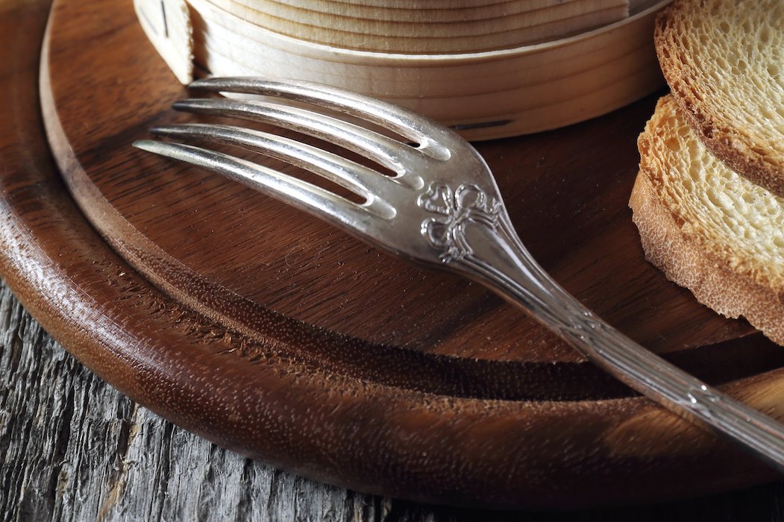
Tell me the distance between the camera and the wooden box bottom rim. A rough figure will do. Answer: 15 in
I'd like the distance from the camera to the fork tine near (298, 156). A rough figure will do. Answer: 15 in
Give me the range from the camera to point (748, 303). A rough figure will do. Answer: 14 in
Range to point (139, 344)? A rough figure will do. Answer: 14 in
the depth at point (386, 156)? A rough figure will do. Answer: 14 in
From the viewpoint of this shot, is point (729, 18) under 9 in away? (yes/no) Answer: No
